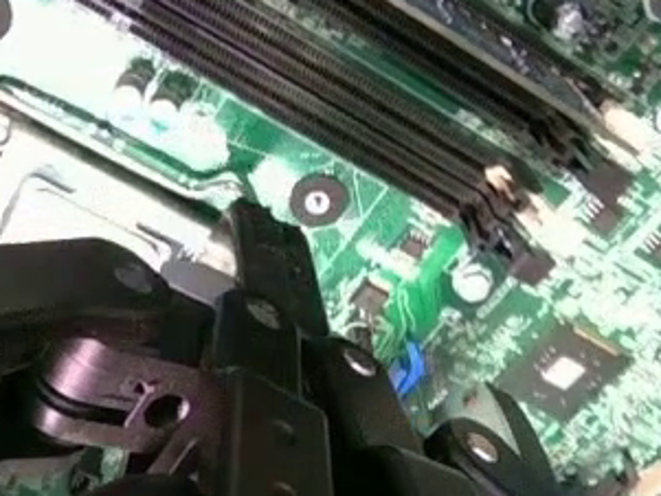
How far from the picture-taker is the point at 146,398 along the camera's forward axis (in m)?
0.12

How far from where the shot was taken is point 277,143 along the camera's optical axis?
0.18 meters

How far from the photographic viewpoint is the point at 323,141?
0.564 feet

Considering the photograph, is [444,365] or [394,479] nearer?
[394,479]

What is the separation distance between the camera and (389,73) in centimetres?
17.0

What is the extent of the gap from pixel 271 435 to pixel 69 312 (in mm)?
27

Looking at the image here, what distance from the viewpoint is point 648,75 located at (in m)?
0.17

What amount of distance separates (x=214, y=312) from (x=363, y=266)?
0.241 feet

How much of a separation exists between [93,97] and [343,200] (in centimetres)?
5.5

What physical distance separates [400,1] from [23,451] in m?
0.08

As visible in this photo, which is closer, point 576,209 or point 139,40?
point 139,40

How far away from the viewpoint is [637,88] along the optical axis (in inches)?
6.87

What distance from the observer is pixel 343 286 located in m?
0.19

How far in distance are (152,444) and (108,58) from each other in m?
0.08

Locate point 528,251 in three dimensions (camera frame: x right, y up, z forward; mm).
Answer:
(36, -1, 169)

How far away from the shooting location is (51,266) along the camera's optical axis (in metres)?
0.10

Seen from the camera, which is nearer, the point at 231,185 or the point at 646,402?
the point at 231,185

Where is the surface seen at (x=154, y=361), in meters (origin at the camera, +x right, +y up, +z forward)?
(-0.023, -0.015, 0.114)

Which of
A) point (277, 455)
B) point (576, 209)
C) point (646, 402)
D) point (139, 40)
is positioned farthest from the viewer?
point (646, 402)

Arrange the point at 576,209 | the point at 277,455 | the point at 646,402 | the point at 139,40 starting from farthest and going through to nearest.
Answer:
the point at 646,402, the point at 576,209, the point at 139,40, the point at 277,455

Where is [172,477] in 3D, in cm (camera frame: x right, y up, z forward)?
(-1.6, -2.4, 8.8)

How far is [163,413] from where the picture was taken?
115 mm

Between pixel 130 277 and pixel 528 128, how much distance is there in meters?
0.09
